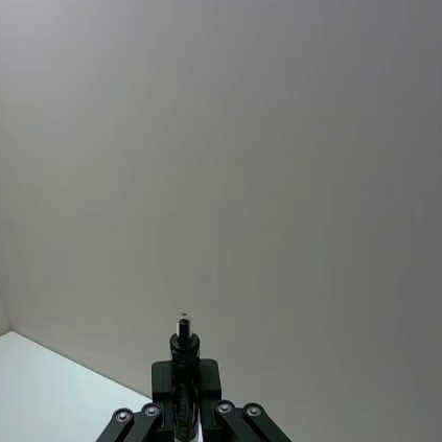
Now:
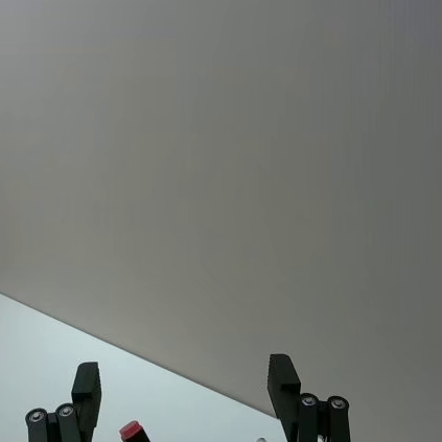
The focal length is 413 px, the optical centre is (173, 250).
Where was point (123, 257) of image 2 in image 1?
[150, 308]
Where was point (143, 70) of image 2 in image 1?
[174, 154]
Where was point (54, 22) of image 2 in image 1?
[96, 110]
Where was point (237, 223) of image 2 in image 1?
[255, 283]
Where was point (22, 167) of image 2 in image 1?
[58, 225]
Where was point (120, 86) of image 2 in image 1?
[153, 165]
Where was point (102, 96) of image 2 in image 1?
[137, 172]
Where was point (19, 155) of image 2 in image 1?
[56, 214]
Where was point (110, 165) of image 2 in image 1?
[141, 228]
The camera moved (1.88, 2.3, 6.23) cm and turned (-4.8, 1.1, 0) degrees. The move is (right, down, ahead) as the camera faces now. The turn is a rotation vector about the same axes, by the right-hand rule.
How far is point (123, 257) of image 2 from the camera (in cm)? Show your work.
Match in image 1: (150, 308)
Lens distortion: small
Without the rotation = (150, 308) rotated by (4.8, -1.1, 0) degrees = (142, 273)
Shift in x = 142 − 123 = 19 px
Pixels from centre = 142 − 173 = -31 px
Depth = (focal length × move right − pixels from centre × move ahead) / shift = (413 × 1.88 − (-31) × 6.23) / 19 = (776.44 − (-193.13)) / 19 = 969.57 / 19 = 51.0 cm
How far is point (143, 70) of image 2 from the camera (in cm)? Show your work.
Match in image 1: (174, 154)
Lens distortion: small
Without the rotation = (174, 154) rotated by (4.8, -1.1, 0) degrees = (166, 117)
Shift in y = 117 − 70 = 47 px
Pixels from centre = 117 − 250 = -133 px
Depth = (focal length × move down − pixels from centre × move ahead) / shift = (413 × 2.3 − (-133) × 6.23) / 47 = (949.9 − (-828.59)) / 47 = 1778.49 / 47 = 37.8 cm
